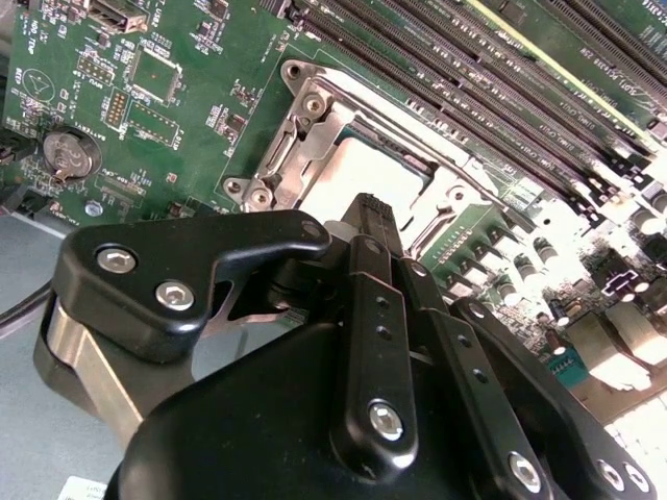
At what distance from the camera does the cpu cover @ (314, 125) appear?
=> About 15.6 cm
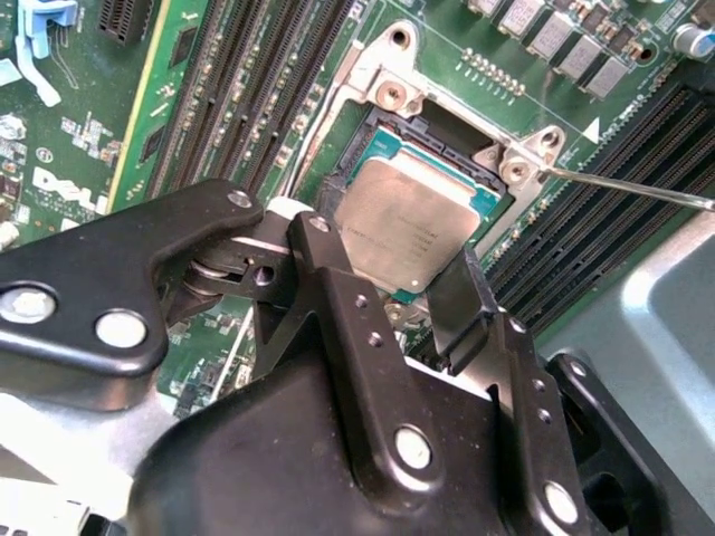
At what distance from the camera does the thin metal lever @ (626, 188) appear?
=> About 11.0 cm
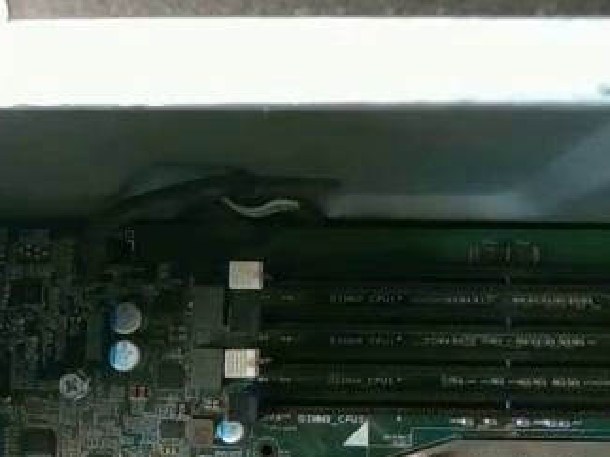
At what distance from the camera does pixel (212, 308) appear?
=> About 18.7 cm
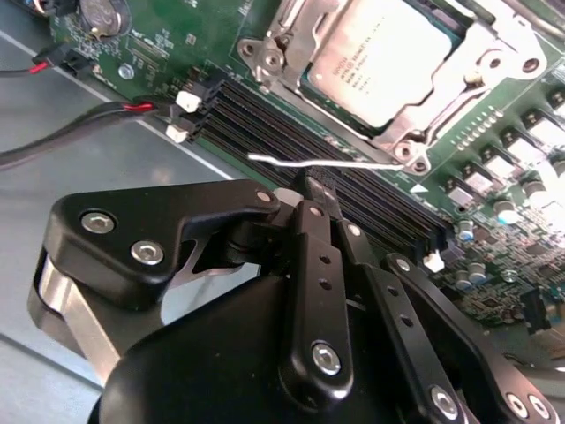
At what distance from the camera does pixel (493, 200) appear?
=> About 16.3 cm
